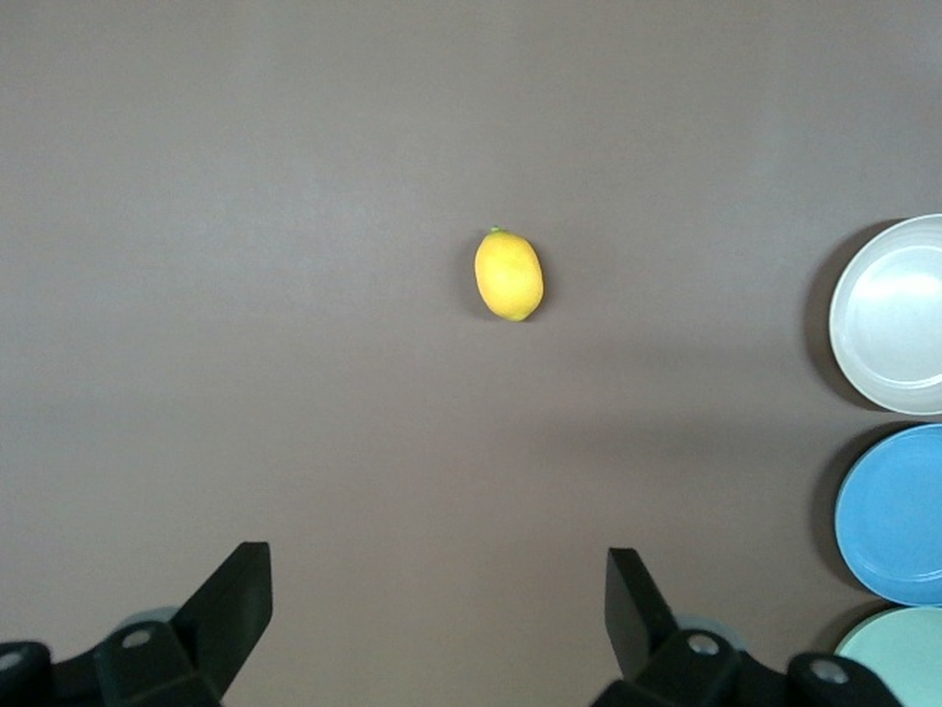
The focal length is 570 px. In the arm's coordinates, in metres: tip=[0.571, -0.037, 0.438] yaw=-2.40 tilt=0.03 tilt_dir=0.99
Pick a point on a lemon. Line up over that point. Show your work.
Lemon: pixel (508, 273)
Going straight down, the gripper lands at: (480, 378)
Gap right in the picture ≈ 0.030 m
Gap up in the picture ≈ 0.105 m
Picture right, in the arm's axes = (cos(yaw), sin(yaw)) = (cos(-2.40), sin(-2.40)) = (-0.737, -0.675)
Picture up, in the arm's axes = (-sin(yaw), cos(yaw)) = (0.675, -0.737)
Move = gap right · picture right + gap up · picture up = 0.030 · (-0.737, -0.675) + 0.105 · (0.675, -0.737) = (0.049, -0.098) m
New position = tip + move = (0.571, -0.037) + (0.049, -0.098) = (0.620, -0.135) m
Length of the move = √(0.049² + (-0.098)²) = 0.110 m
Lined up already (within 0.02 m)? 0.110 ≥ 0.02, so no
